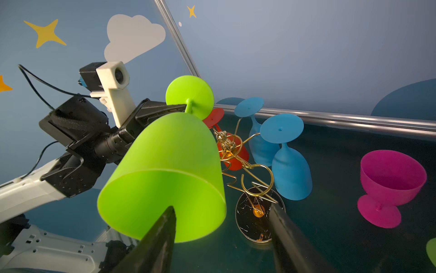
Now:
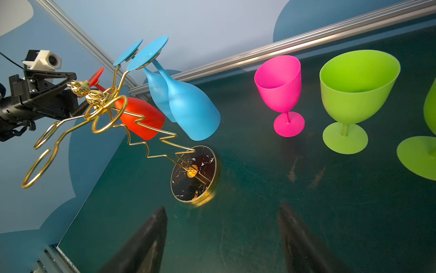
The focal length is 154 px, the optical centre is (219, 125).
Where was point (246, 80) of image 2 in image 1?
[327, 138]
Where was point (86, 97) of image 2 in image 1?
[222, 144]
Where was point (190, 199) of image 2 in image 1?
[254, 239]
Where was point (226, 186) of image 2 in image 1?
hidden
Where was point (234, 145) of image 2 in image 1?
[306, 204]
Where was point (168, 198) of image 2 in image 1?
[229, 224]
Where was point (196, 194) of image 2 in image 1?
[261, 237]
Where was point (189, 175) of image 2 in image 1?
[255, 214]
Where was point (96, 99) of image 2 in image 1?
[226, 147]
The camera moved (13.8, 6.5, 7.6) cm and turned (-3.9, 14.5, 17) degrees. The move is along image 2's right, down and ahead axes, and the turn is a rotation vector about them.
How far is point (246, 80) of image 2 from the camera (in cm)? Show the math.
Same point in image 1: (327, 138)
Lens distortion: small
Without the rotation = (327, 138) rotated by (3.9, -14.5, -17) degrees = (275, 104)
Disparity in x = 275 − 246 = 29 px
Pixels from centre = 275 − 219 = 56 px
Depth = (focal length × move right − pixels from centre × move ahead) / disparity = (154 × 13.8 − 56 × 7.6) / 29 = (2125.2 − 425.6) / 29 = 1699.6 / 29 = 58.6 cm
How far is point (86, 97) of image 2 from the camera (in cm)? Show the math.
Same point in image 1: (222, 144)
Lens distortion: small
Without the rotation = (222, 144) rotated by (3.9, -14.5, -17) degrees = (187, 138)
Disparity in x = 187 − 86 = 101 px
Pixels from centre = 187 − 219 = -32 px
Depth = (focal length × move right − pixels from centre × move ahead) / disparity = (154 × 13.8 − (-32) × 7.6) / 101 = (2125.2 − (-243.2)) / 101 = 2368.4 / 101 = 23.4 cm
